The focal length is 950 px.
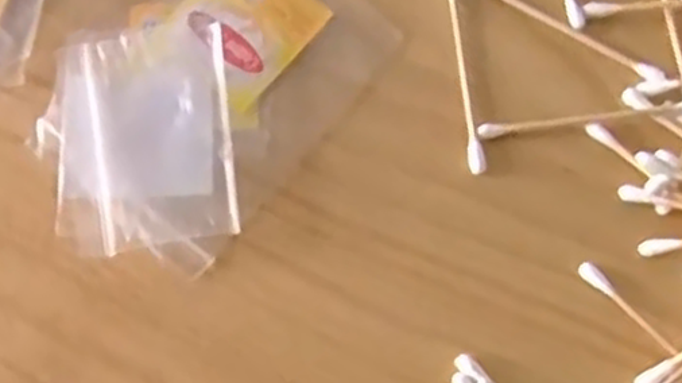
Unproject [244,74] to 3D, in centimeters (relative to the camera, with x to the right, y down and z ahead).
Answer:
(-2.9, -3.5, 29.2)

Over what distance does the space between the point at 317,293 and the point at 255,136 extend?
0.167 feet

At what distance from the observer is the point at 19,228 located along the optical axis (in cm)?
28.0

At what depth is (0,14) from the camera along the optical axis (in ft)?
0.975

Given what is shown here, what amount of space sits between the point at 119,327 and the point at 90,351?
1.0 cm

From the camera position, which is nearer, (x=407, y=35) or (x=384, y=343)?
(x=384, y=343)

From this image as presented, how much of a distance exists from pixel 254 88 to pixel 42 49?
0.219 feet

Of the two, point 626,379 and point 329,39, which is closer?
point 626,379

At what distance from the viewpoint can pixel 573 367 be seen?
267 millimetres

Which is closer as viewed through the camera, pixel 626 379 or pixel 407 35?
pixel 626 379

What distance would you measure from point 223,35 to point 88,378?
109mm

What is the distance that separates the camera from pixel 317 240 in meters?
0.281

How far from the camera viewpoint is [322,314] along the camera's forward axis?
274 mm

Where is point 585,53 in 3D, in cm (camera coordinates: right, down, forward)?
(7.6, -4.3, 29.4)

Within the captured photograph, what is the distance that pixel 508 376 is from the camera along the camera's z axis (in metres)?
0.268

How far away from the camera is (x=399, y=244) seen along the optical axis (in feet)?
0.923

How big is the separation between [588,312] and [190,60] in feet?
0.458

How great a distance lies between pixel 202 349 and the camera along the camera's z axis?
270mm

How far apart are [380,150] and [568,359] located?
0.083m

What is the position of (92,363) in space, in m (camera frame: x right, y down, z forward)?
(-0.070, 0.048, 0.270)

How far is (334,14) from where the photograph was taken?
0.976 ft
